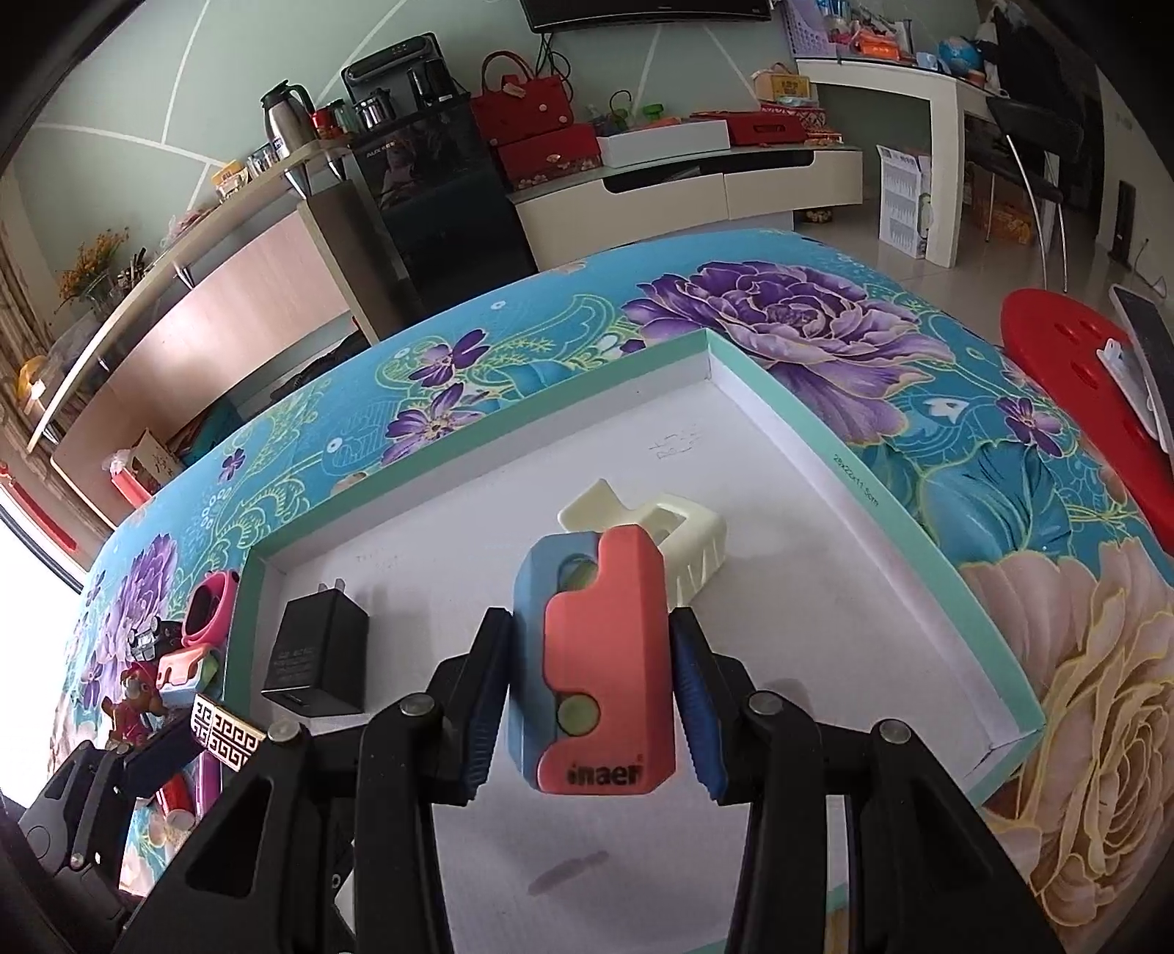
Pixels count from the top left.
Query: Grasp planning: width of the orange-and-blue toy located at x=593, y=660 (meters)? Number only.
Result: 0.037
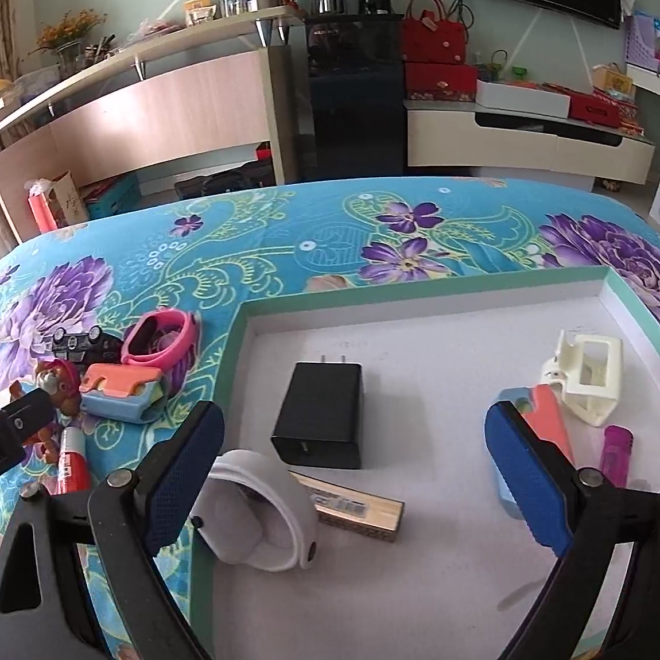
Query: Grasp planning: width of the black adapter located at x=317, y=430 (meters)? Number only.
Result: 0.040
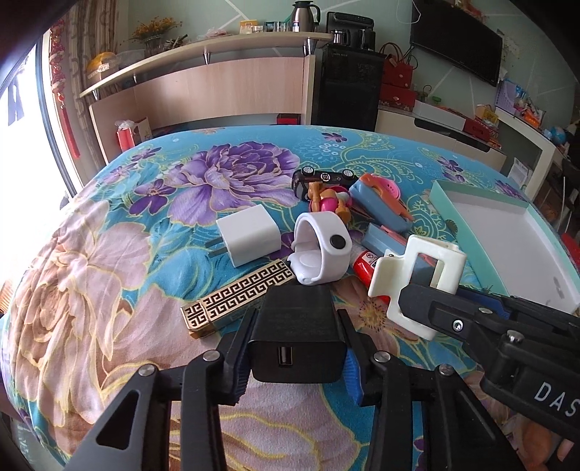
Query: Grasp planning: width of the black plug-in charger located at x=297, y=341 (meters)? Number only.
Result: 0.039
